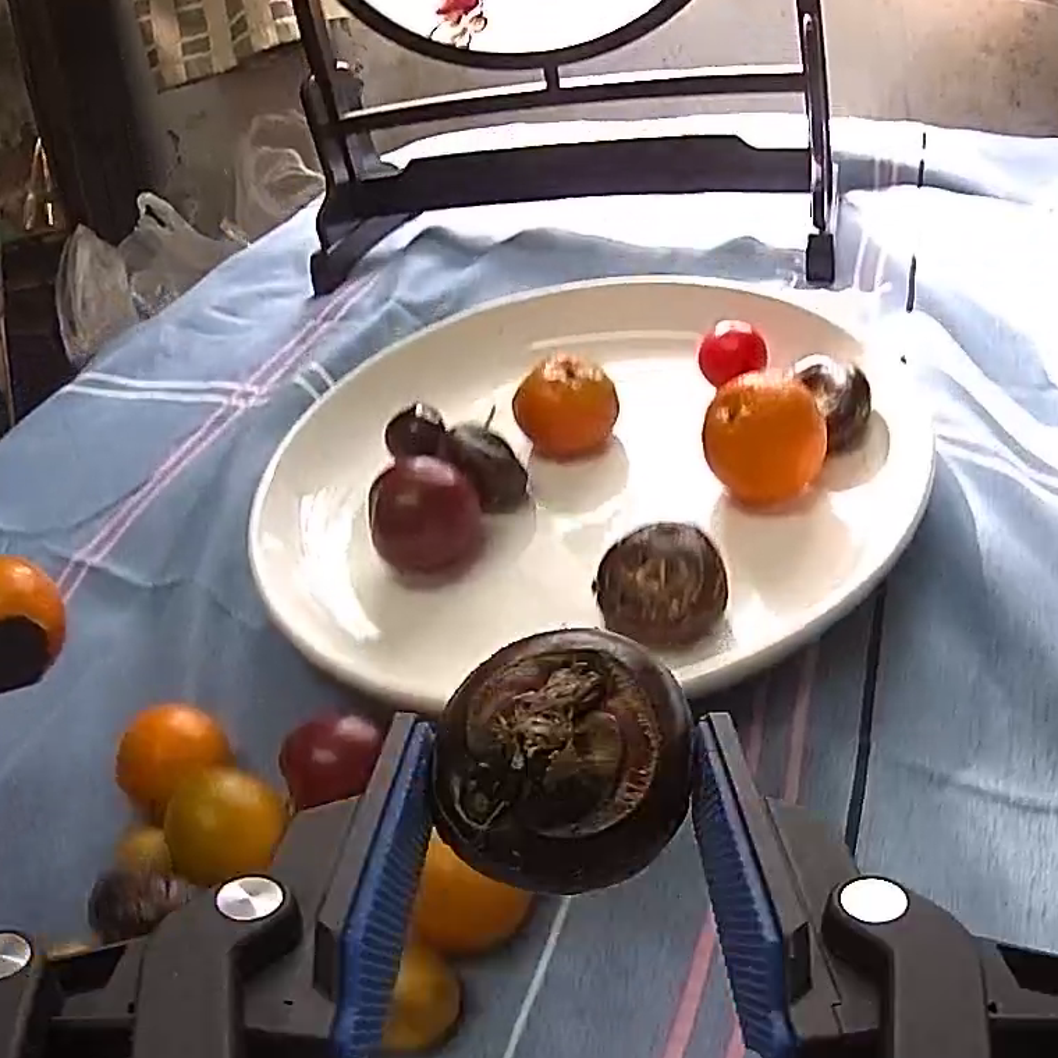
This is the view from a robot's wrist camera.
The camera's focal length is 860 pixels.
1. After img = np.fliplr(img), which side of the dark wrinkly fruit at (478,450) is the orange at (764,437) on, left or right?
left
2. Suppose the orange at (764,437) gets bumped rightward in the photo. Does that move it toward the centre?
no
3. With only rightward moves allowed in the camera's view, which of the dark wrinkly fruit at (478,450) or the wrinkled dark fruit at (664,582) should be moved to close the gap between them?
the dark wrinkly fruit
